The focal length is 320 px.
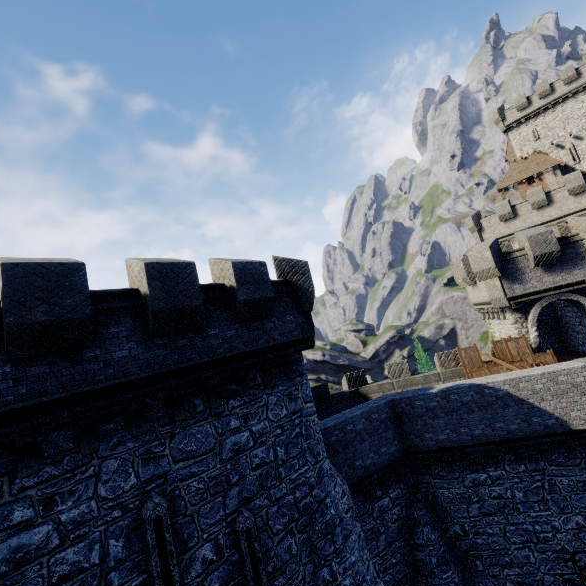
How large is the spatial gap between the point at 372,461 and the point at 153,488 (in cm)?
1023

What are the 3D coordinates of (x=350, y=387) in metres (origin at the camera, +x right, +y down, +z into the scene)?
(3.60, 5.94, 20.22)

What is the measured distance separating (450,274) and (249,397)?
80659 mm

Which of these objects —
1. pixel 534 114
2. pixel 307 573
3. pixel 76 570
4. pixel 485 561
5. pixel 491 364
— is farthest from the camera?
pixel 534 114

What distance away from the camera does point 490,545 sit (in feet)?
48.4

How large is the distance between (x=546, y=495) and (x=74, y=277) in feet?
64.8

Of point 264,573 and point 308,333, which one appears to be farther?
point 308,333

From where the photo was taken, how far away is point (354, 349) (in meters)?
79.5

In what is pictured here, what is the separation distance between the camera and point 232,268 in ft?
30.9

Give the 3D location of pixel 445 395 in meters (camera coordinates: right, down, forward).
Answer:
(7.18, 4.84, 15.21)

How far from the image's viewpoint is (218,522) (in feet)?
27.1

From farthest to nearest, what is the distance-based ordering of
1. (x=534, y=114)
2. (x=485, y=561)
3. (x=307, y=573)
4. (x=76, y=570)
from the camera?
(x=534, y=114), (x=485, y=561), (x=307, y=573), (x=76, y=570)

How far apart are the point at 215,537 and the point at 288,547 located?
2534 millimetres

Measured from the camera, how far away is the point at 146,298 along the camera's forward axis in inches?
301

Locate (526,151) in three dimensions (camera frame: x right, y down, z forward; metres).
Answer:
(31.58, -19.13, 43.09)

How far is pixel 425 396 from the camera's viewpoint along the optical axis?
50.7 feet

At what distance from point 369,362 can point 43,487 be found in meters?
73.1

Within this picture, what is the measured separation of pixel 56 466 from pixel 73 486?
1.77ft

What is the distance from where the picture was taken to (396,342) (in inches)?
2948

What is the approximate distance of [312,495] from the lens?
10.4 meters

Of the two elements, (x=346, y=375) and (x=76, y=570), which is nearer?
(x=76, y=570)

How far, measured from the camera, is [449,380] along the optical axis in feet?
61.7

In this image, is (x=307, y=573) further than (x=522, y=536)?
No
